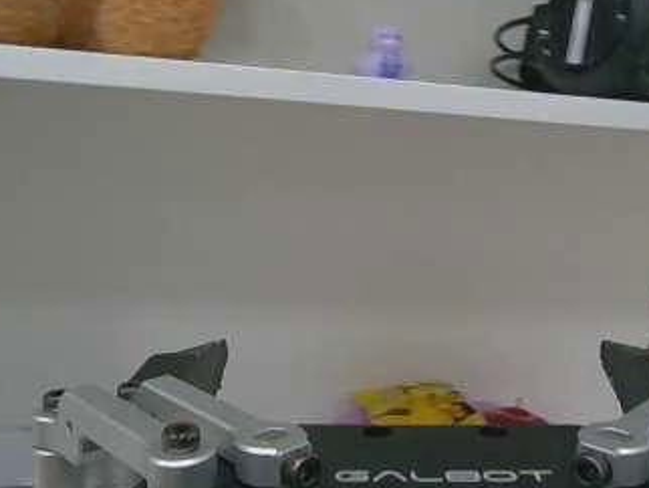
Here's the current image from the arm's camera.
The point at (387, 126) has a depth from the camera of 71.5 centimeters.
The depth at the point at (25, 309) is 71.1 centimeters.
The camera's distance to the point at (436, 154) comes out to 72.6 centimeters.
